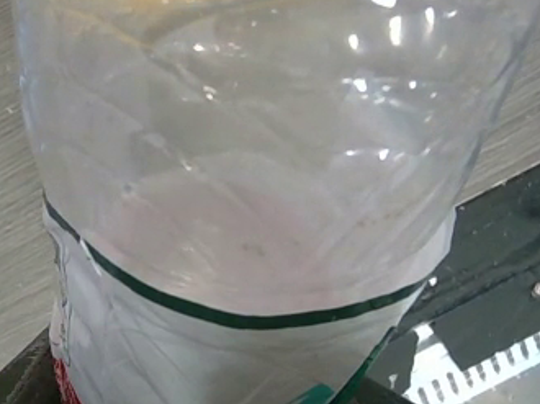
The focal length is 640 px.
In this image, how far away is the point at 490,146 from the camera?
420 mm

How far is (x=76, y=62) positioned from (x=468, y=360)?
41.3cm

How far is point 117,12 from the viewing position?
0.076 m

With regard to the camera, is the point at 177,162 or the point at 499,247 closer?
the point at 177,162

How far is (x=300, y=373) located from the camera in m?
0.083

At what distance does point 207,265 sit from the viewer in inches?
2.97

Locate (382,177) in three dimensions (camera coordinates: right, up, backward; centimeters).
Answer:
(1.2, 0.3, -7.3)

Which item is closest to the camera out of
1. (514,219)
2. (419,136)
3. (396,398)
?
(419,136)

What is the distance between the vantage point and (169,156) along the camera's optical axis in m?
0.076

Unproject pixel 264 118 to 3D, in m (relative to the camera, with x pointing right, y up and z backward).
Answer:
(-0.001, 0.009, -0.074)

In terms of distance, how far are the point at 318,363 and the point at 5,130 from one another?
1.055 feet

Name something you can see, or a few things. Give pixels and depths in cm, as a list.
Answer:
- bottle (233,277): 7.5 cm

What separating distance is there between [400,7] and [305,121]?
0.051 feet

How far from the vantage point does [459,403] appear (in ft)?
1.456

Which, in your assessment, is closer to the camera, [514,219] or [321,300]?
[321,300]

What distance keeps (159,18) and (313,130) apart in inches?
0.87

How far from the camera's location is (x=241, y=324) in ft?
0.249

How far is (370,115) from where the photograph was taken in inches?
2.87
